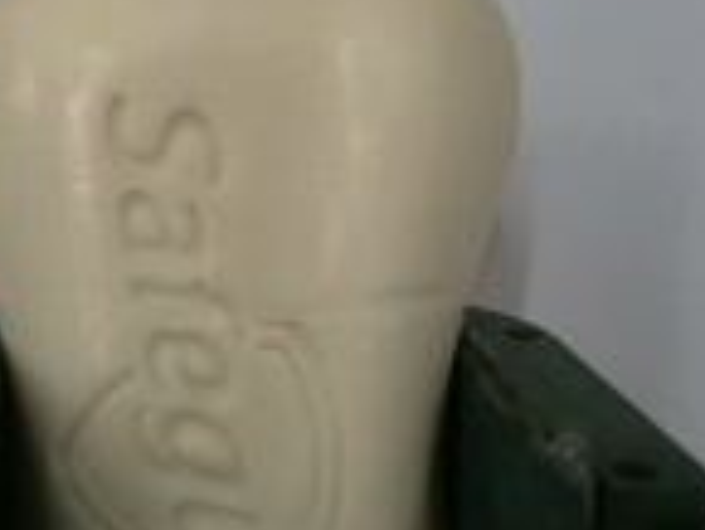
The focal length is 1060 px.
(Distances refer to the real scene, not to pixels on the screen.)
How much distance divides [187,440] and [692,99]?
16.6 cm

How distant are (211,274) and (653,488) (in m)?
0.03

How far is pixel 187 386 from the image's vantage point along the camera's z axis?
0.08 metres

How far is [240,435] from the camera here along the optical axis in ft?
0.27

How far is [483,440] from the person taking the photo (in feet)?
0.29

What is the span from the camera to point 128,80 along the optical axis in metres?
0.08

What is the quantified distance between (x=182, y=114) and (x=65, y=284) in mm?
16

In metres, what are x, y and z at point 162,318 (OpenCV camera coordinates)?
(-0.015, 0.004, 0.081)

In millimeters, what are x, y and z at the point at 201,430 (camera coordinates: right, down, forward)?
(-12, 13, 82)

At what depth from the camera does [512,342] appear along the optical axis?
0.316 ft

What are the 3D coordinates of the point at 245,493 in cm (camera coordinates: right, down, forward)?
(-0.8, 1.8, 8.2)

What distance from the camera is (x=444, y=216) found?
8.7cm

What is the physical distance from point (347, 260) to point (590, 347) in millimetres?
129

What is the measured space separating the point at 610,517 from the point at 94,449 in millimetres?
38

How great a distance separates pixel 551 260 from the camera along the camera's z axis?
0.21m

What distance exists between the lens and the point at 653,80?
0.735 feet

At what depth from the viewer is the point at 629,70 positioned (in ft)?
0.74
